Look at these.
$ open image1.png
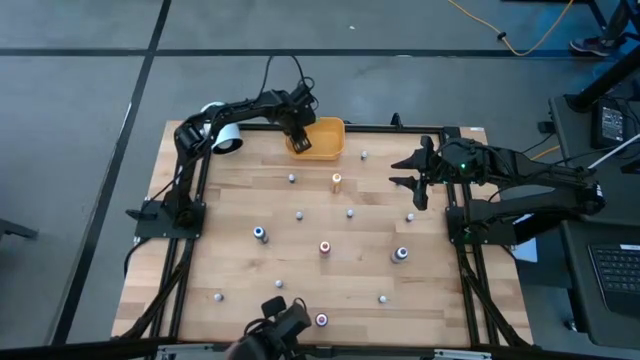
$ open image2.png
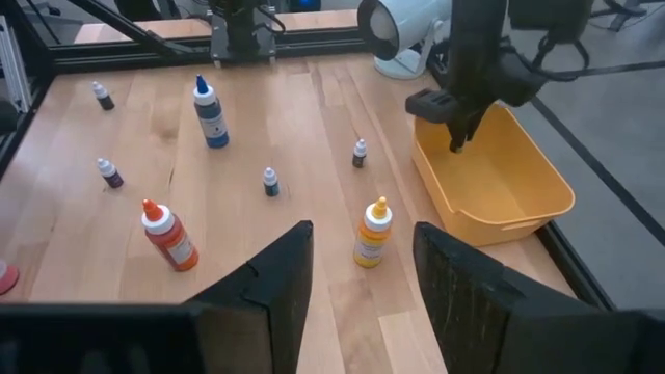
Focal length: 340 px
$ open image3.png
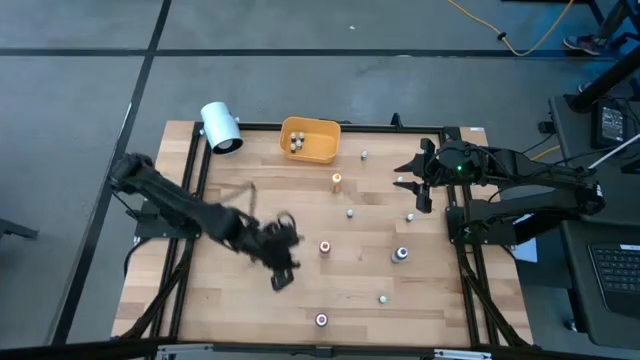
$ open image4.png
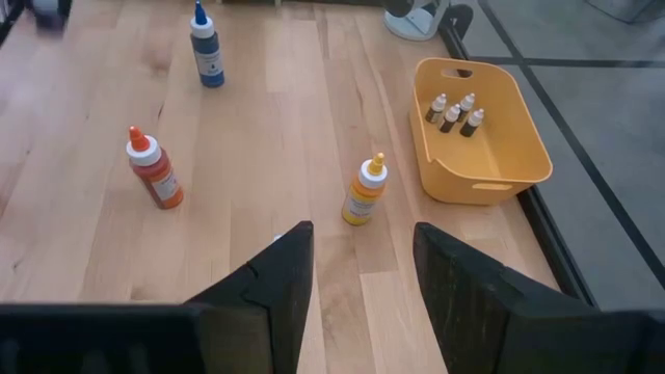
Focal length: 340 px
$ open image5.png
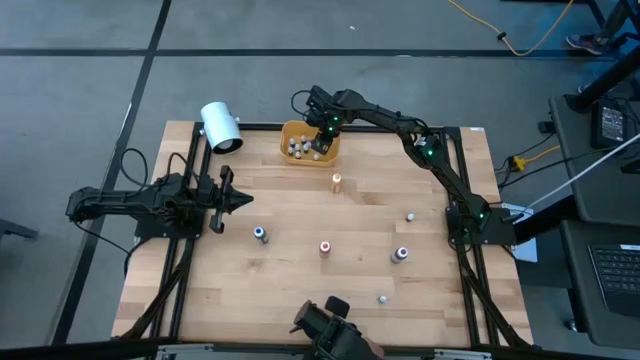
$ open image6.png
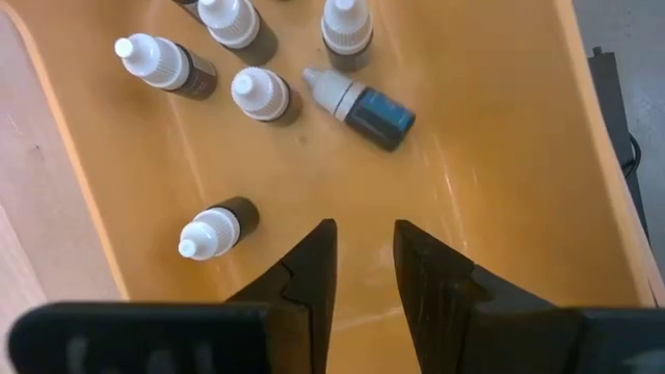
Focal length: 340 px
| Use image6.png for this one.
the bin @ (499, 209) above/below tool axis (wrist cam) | Up 5mm |
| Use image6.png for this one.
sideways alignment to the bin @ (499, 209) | Right 49mm |
